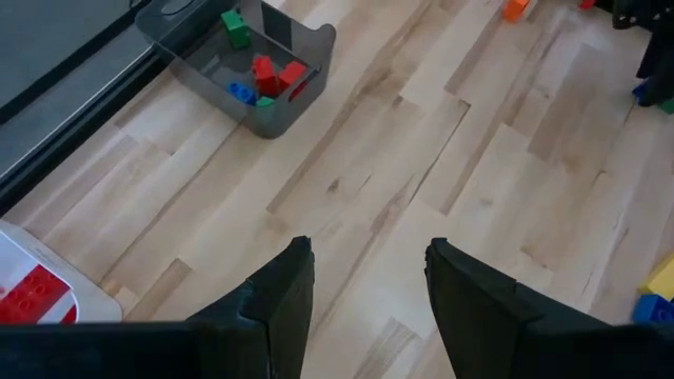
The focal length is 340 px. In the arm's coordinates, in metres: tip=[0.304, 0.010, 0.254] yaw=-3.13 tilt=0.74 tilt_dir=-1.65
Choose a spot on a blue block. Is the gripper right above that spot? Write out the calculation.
Blue block: at (654, 310)
Going straight down, the gripper lands at: (331, 307)
Error right in the image ~ 0.329 m
Error up in the image ~ -0.005 m
Image right, in the arm's axes = (cos(yaw), sin(yaw)) = (cos(-3.13), sin(-3.13)) = (-1.000, -0.012)
Image up, in the arm's axes = (-sin(yaw), cos(yaw)) = (0.012, -1.000)
Move = error right * image right + error up * image up = 0.329 * (-1.000, -0.012) + (-0.005) * (0.012, -1.000) = (-0.329, 0.001) m
New position = tip + move = (0.304, 0.010) + (-0.329, 0.001) = (-0.025, 0.011) m
Distance to move = sqrt((-0.329)**2 + 0.001**2) = 0.329 m
Lined up (within 0.02 m)? 0.329 >= 0.02, so no
